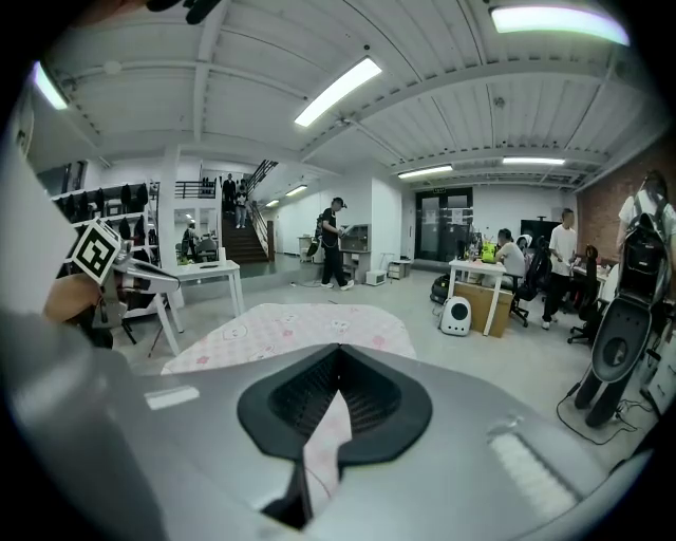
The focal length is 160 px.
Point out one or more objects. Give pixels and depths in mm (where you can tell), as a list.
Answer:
- pinched strip [325,437]
- tablecloth [285,328]: 475 mm

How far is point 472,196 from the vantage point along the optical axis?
11.801 ft

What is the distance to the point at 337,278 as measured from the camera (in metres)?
3.15

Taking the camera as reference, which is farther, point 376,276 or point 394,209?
point 394,209

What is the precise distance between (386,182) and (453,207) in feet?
7.95

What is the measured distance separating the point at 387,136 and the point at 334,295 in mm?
3022

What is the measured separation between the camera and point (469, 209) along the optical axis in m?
3.76

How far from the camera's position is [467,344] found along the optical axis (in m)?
1.24

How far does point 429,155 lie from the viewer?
278.5 cm

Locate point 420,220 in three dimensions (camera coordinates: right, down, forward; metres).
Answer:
(2.742, -1.523, 4.930)

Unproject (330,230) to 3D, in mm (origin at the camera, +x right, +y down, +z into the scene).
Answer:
(-178, -640, 2903)

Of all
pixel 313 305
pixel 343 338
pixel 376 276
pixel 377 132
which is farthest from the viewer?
pixel 376 276

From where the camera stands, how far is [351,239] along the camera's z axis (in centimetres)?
378.2

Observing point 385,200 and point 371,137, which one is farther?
point 385,200

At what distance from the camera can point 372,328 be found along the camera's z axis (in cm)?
47.9

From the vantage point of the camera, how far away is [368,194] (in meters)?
3.33

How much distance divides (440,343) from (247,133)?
4045mm

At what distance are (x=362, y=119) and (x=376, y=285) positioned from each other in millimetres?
2939
